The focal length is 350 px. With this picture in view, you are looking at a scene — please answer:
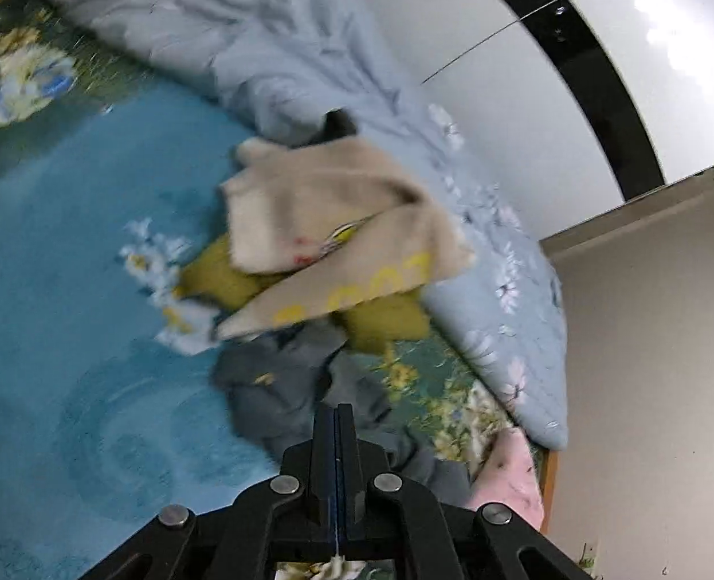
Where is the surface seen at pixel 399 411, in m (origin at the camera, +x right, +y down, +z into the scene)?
(0.074, 0.203, 0.569)

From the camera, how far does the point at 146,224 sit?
15.06 inches

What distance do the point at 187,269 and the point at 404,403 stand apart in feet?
1.35

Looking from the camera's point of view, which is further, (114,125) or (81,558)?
(114,125)

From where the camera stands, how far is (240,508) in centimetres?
6.6

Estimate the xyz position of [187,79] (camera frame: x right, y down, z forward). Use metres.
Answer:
(-0.283, -0.377, 0.485)

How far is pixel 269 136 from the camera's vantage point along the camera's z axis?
1.855 ft

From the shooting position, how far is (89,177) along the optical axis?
34.2 cm

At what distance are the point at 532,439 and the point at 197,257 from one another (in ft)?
2.98

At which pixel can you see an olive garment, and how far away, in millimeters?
[226,279], 391 millimeters

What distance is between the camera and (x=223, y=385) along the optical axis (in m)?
0.38

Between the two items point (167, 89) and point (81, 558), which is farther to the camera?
point (167, 89)

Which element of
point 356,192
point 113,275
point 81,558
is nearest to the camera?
point 81,558

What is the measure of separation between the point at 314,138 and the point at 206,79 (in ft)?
0.74

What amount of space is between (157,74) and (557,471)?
4.591ft

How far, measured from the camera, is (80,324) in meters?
0.29

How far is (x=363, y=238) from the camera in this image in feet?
1.44

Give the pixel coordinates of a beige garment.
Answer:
(329, 216)

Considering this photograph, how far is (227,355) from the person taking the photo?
0.39 meters

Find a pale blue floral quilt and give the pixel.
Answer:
(271, 27)
